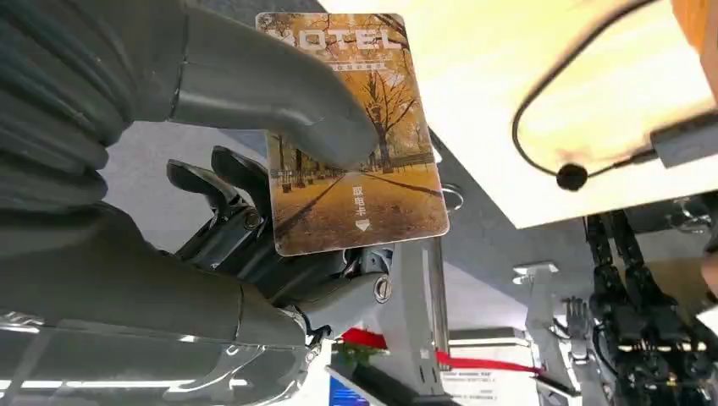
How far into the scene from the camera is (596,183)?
0.407 m

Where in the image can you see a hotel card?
(364,196)

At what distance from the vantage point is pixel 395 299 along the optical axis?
130.2cm

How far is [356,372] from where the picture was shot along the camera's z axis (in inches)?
46.65
